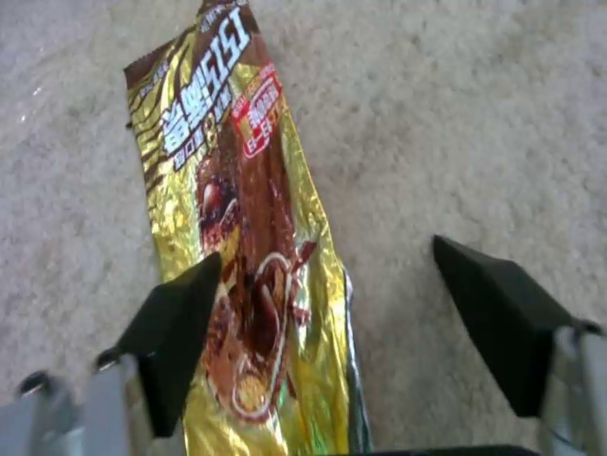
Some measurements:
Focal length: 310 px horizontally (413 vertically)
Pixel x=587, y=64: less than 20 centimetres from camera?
Yes.
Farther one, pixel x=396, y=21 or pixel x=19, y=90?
Pixel x=19, y=90.
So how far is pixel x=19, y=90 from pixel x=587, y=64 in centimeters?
28.7 centimetres.
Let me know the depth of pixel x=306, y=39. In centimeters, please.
16.0 centimetres.
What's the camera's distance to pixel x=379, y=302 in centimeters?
12.0 centimetres.
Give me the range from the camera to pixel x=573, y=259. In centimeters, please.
11.5 centimetres.
